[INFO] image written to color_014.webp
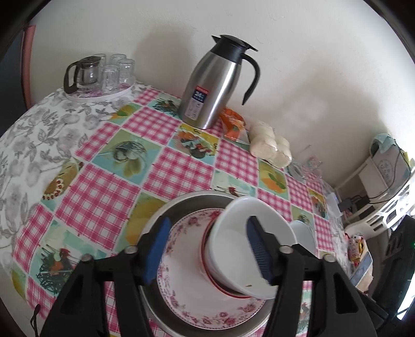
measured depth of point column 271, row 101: 49 centimeters
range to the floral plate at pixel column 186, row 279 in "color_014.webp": 18 centimeters
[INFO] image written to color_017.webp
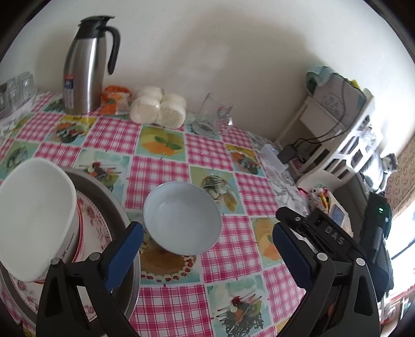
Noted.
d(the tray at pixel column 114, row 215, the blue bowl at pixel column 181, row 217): 11 centimeters
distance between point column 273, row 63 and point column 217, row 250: 62 centimeters
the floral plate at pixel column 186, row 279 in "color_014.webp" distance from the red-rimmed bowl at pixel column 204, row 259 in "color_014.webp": 7 centimeters
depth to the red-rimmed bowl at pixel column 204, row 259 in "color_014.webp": 15 centimeters
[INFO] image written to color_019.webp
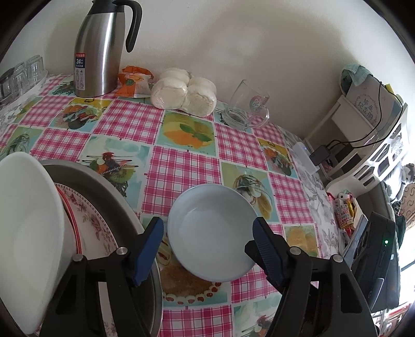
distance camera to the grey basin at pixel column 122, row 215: 13 centimeters
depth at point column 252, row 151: 36 centimeters
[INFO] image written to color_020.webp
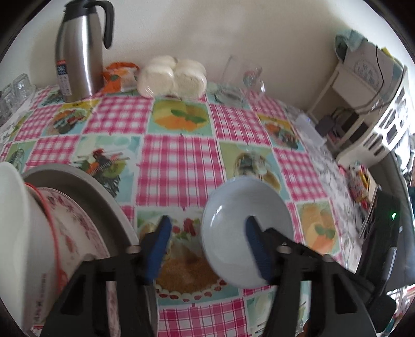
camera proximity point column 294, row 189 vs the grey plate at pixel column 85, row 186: the grey plate at pixel column 85, row 186
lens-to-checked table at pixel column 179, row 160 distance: 23 centimeters
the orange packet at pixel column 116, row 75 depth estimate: 26 centimeters
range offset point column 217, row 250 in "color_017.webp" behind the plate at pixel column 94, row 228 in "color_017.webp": 10 centimeters
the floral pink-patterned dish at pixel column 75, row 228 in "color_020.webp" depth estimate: 11 centimeters
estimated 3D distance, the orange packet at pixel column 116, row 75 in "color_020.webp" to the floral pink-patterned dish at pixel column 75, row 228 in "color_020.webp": 32 centimeters
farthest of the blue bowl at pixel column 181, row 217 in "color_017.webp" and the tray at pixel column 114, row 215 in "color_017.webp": the blue bowl
